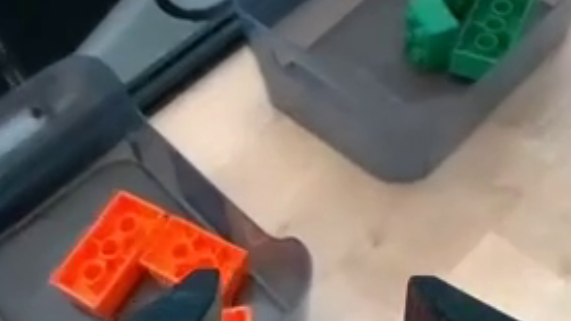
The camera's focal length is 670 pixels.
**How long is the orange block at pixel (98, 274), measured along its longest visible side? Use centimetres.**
around 6.4 cm

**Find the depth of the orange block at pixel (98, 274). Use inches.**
around 13.8 in

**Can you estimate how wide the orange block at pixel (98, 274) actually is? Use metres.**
around 0.038 m

